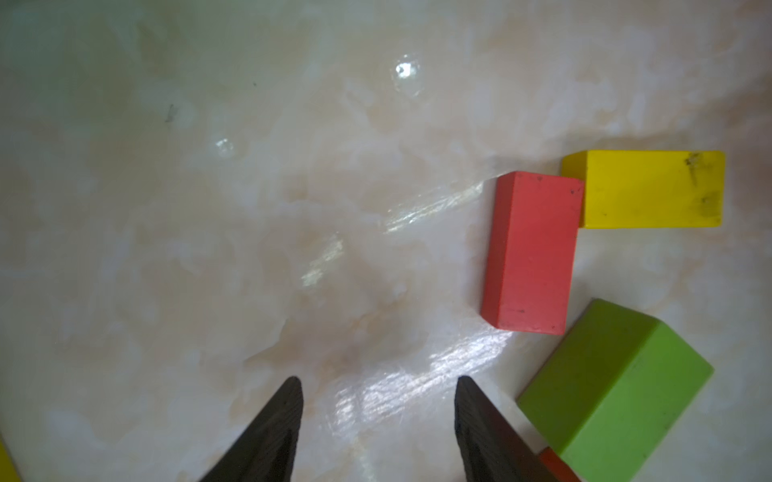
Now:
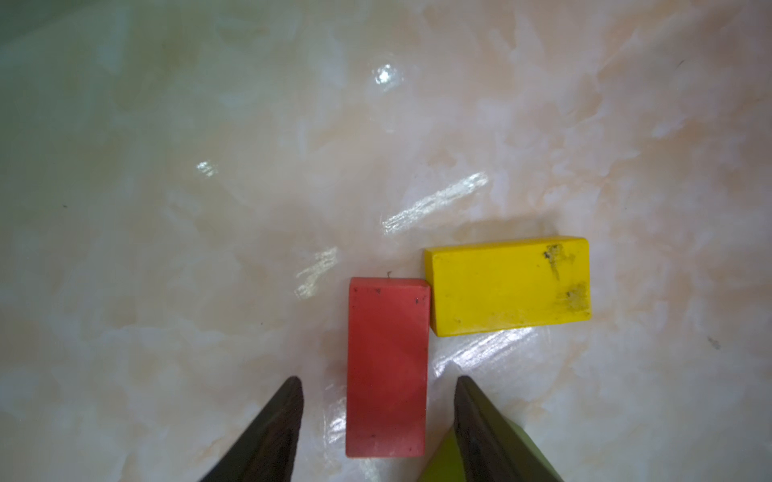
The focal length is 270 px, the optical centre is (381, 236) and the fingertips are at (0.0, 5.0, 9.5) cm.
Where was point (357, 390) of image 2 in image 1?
[513, 268]
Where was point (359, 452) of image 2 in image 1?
[508, 325]
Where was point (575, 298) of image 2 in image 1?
[709, 204]
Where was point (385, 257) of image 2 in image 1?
[530, 162]
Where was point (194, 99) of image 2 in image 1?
out of view
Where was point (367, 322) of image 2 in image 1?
[526, 207]
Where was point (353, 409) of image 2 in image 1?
[507, 284]
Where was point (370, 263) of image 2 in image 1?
[517, 166]
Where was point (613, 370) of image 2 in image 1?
[724, 287]
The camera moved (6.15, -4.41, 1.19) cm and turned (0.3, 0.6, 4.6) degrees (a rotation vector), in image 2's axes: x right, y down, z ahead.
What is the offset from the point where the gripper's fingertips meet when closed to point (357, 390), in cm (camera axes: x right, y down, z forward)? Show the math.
Same point in image 1: (513, 268)
Lens distortion: small
Without the rotation = (513, 268) rotated by (-0.3, -0.6, -4.6) degrees = (512, 259)
Parallax in x = 512 - 357 = 155 px
Pixels from centre = 512 - 381 = 131 px
Depth = (focal length × move right - pixels from centre × move ahead) / parallax = (270 × 6.15 - 131 × 1.19) / 155 = (1660.5 - 155.89) / 155 = 1504.61 / 155 = 9.7 cm
Right of the camera ≈ -0.9 cm
Down from the camera ≈ 5.2 cm
Offset = (right, down, depth) - fingertips = (-0.9, 5.2, 9.7) - (0.0, 5.0, 9.5) = (-0.9, 0.2, 0.2) cm
Between the fingers? yes
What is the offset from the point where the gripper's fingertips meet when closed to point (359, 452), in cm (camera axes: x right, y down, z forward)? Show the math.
Same point in image 1: (508, 325)
Lens distortion: small
Without the rotation = (508, 325) rotated by (-0.3, -0.6, -4.6) degrees = (512, 316)
Parallax in x = 512 - 359 = 153 px
Pixels from centre = 512 - 381 = 131 px
Depth = (focal length × move right - pixels from centre × move ahead) / parallax = (270 × 6.15 - 131 × 1.19) / 153 = (1660.5 - 155.89) / 153 = 1504.61 / 153 = 9.8 cm
Right of the camera ≈ -0.8 cm
Down from the camera ≈ 7.4 cm
Offset = (right, down, depth) - fingertips = (-0.8, 7.4, 9.8) - (0.0, 5.0, 9.5) = (-0.8, 2.4, 0.3) cm
Between the fingers? no
